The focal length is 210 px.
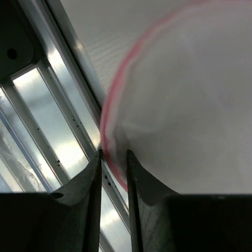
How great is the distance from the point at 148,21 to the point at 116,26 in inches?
0.75

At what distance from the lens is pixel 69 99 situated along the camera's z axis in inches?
5.35

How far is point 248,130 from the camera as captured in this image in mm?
138

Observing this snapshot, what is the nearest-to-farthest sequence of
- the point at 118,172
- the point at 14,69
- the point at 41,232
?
the point at 41,232
the point at 14,69
the point at 118,172

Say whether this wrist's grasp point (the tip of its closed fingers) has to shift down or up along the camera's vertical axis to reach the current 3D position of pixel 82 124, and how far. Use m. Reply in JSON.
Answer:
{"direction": "up", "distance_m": 0.022}

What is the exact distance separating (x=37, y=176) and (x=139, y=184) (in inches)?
3.85

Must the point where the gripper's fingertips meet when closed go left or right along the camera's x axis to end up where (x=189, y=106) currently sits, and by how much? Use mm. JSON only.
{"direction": "right", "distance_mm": 49}

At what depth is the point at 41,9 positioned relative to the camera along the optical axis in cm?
12.0

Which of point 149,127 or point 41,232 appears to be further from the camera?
point 149,127

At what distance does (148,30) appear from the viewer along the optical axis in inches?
4.82

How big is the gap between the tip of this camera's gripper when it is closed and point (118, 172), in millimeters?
12

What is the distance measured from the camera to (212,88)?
0.423ft

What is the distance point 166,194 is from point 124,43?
0.299 ft

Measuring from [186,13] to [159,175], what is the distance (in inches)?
4.14

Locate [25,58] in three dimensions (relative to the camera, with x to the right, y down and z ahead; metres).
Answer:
(-0.060, -0.040, 0.119)

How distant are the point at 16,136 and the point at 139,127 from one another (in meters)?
0.087

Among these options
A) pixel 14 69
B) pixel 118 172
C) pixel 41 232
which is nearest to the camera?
pixel 41 232

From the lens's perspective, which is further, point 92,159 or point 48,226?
point 92,159

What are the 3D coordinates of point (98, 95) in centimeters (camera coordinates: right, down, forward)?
(-1.8, -2.0, 13.5)

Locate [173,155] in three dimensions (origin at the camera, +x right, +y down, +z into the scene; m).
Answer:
(0.033, 0.020, 0.143)

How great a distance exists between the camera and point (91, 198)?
9.4 centimetres

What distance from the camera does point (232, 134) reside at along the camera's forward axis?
13.9cm

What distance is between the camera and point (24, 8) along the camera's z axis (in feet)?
0.390

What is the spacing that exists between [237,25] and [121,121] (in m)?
0.089

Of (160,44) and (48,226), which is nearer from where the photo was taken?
(48,226)

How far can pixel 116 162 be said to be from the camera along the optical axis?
0.146 metres

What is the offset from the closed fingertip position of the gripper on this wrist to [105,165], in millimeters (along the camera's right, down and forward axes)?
(-6, 7, 0)
